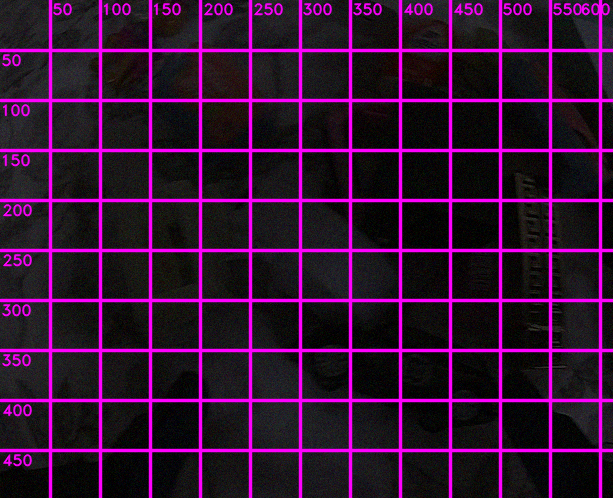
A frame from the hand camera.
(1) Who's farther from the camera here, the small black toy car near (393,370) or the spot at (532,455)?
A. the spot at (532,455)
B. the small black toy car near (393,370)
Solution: B
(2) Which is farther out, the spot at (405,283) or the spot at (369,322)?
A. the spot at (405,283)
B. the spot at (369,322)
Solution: A
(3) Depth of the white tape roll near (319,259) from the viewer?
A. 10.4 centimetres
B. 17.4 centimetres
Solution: A
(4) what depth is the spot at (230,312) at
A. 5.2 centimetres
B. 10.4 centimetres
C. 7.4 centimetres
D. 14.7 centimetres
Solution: D
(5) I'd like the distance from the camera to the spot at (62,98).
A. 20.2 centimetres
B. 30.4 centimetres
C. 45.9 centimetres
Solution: A
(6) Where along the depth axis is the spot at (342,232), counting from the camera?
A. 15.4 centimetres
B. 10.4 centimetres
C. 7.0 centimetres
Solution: B
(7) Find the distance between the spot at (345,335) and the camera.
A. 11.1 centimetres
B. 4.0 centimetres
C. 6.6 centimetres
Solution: A
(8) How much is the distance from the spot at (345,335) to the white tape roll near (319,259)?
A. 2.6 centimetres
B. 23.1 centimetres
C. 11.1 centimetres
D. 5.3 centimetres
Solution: A
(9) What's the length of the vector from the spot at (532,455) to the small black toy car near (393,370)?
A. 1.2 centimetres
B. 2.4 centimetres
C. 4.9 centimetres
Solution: C
